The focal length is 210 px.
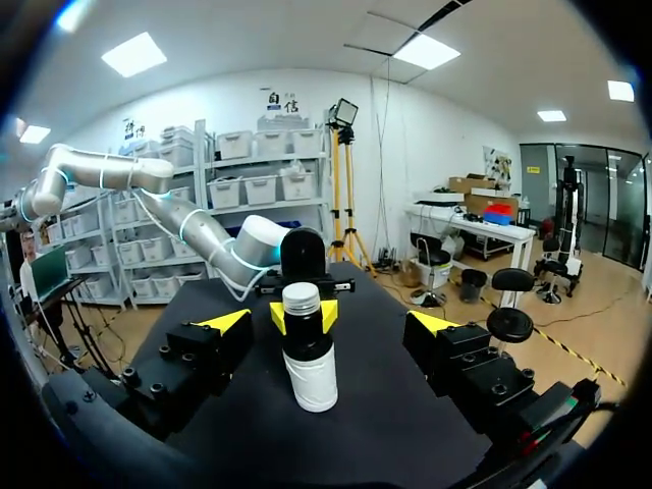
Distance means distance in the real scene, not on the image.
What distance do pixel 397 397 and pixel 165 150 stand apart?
216.9 centimetres

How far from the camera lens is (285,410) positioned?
243 millimetres

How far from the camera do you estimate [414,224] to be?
2.76 meters

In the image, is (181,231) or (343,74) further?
(343,74)

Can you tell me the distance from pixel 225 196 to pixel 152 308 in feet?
5.06

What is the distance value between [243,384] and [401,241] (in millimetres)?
2785

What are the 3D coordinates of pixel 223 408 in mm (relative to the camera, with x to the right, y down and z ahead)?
(-169, 262, 230)

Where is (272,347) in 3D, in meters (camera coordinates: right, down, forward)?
(-0.120, 0.218, 0.391)

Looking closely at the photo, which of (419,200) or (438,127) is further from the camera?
(438,127)

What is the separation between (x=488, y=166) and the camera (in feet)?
9.89

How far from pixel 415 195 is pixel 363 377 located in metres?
2.38

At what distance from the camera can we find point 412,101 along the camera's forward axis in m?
2.42

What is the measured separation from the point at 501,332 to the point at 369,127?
2.48m

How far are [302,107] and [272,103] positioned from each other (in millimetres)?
347

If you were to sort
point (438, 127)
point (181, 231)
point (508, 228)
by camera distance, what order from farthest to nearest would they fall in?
point (438, 127) → point (508, 228) → point (181, 231)

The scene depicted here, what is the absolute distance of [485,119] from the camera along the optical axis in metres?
2.85

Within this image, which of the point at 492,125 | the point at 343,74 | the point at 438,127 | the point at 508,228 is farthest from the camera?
the point at 492,125

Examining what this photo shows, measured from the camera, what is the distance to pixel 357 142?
2351 millimetres

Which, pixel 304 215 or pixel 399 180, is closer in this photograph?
pixel 304 215

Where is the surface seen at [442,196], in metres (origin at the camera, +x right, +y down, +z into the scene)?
(1.150, -0.471, 1.974)

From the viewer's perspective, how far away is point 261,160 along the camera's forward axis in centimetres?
169.7

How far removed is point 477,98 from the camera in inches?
89.59

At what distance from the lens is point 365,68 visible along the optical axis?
2022 millimetres
